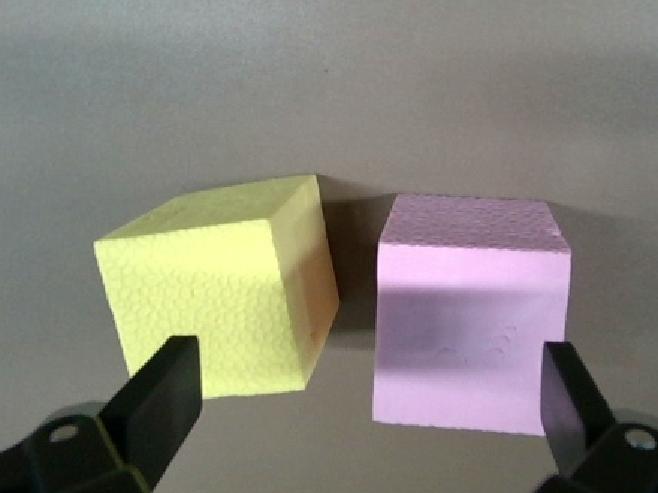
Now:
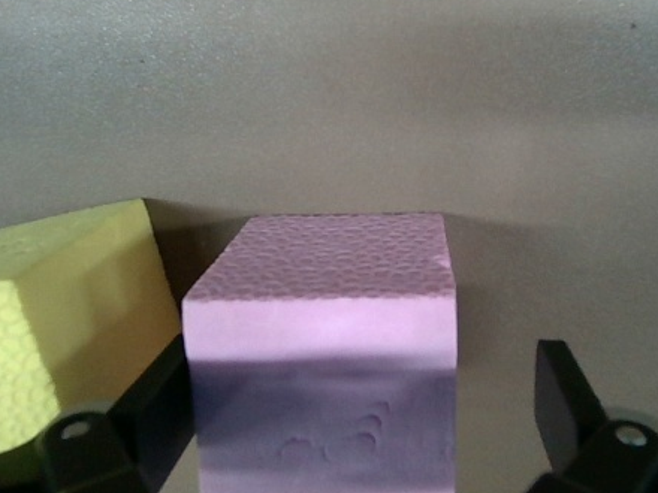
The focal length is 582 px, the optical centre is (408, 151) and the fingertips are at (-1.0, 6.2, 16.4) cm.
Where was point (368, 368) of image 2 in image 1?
[504, 300]
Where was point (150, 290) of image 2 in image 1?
[319, 241]
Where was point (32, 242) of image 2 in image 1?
[252, 198]
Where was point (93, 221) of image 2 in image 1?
[290, 187]
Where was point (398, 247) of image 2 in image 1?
[519, 221]
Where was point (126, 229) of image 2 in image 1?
[309, 195]
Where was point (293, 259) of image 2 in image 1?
[444, 223]
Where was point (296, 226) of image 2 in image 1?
[436, 202]
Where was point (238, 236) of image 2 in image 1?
[394, 206]
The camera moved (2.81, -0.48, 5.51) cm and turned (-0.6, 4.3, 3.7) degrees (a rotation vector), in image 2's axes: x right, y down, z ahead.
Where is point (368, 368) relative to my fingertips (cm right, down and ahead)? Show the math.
Same point in image 1: (504, 300)
Lens distortion: small
Without the rotation = (504, 300) rotated by (0.6, -4.3, -3.7) degrees = (469, 287)
Parallax in x = 469 - 368 = 101 px
Pixels from centre = 469 - 408 = 61 px
Depth = (focal length × move right - pixels from centre × move ahead) / parallax = (582 × 2.81 - 61 × 5.51) / 101 = (1635.42 - 336.11) / 101 = 1299.31 / 101 = 12.9 cm
Right of the camera = (x - centre x) × depth / focal length = (368 - 408) × 12.9 / 582 = -0.9 cm
Down from the camera = (y - centre y) × depth / focal length = (368 - 151) × 12.9 / 582 = 4.8 cm
From the fingertips = (right, down, depth) - fingertips = (-0.9, 4.8, 12.9) - (-1.0, 6.2, 16.4) = (0.1, -1.4, -3.5) cm
Between the fingers? maybe
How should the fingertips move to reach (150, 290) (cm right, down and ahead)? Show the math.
Same point in image 1: (319, 241)
Lens distortion: small
Without the rotation = (319, 241) rotated by (0.6, -4.3, -3.7) degrees = (280, 243)
Parallax in x = 280 - 150 = 130 px
Pixels from centre = 280 - 408 = -128 px
Depth = (focal length × move right - pixels from centre × move ahead) / parallax = (582 × 2.81 - (-128) × 5.51) / 130 = (1635.42 - (-705.28)) / 130 = 2340.7 / 130 = 18.0 cm
Right of the camera ≈ -8.1 cm
Down from the camera ≈ 4.4 cm
From the fingertips = (right, down, depth) - fingertips = (-8.1, 4.4, 18.0) - (-1.0, 6.2, 16.4) = (-7.1, -1.8, 1.6) cm
Between the fingers? no
